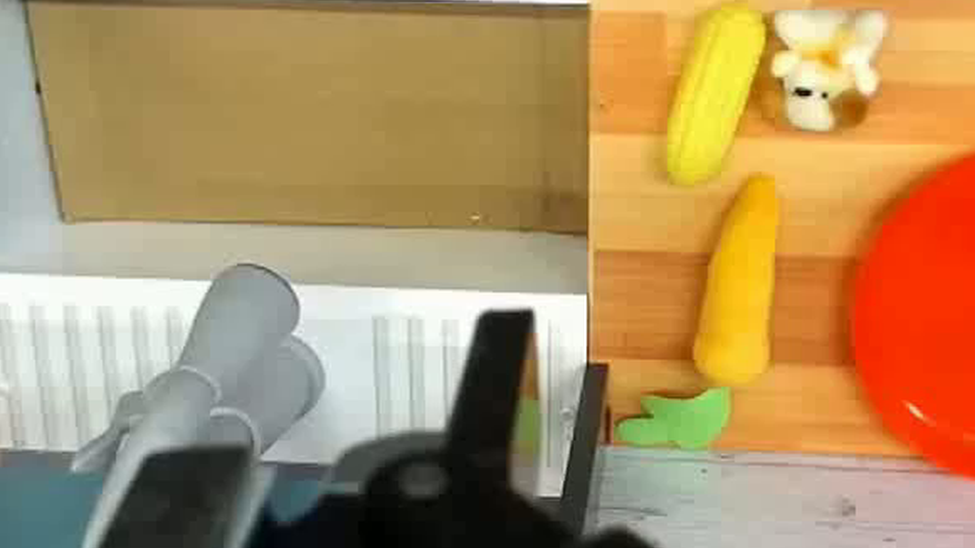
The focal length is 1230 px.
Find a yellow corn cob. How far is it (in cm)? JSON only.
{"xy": [723, 57], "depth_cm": 55.4}
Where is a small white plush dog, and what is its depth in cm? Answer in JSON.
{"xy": [827, 57], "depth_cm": 55.1}
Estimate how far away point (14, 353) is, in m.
0.664
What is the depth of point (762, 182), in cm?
61.1
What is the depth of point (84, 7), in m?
0.682
